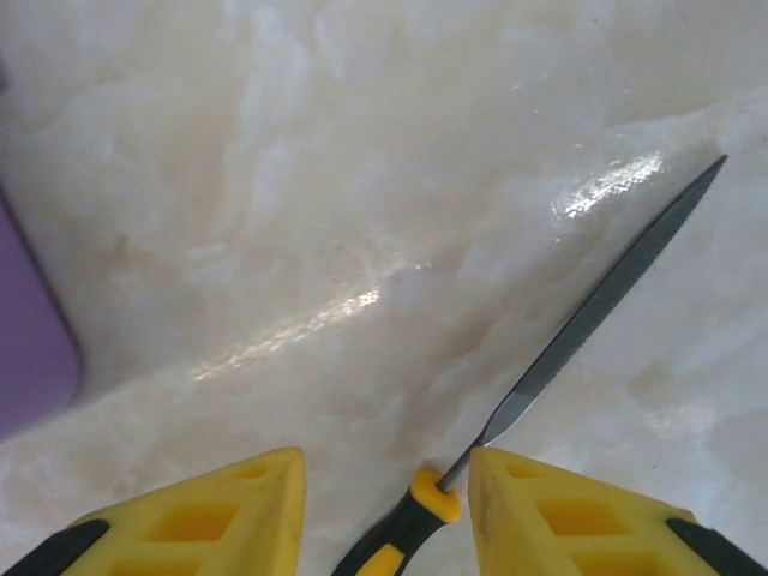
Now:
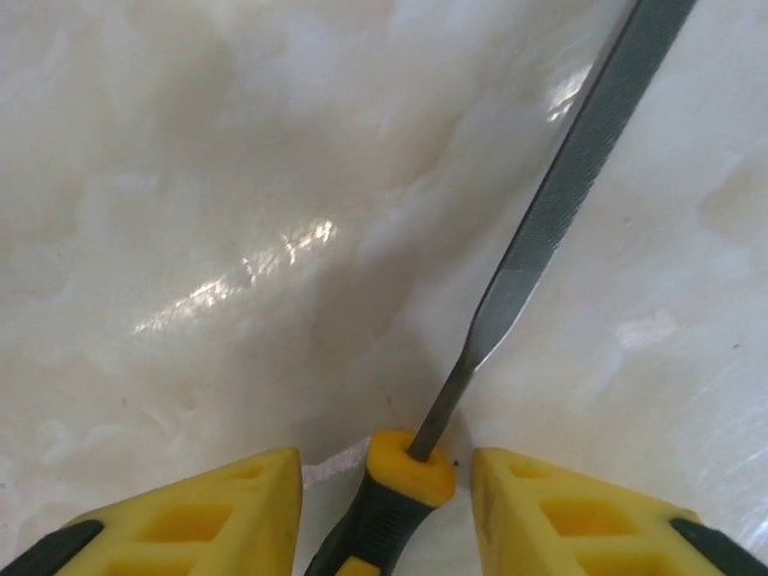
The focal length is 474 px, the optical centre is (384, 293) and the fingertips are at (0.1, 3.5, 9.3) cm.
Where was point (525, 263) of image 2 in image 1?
[526, 391]
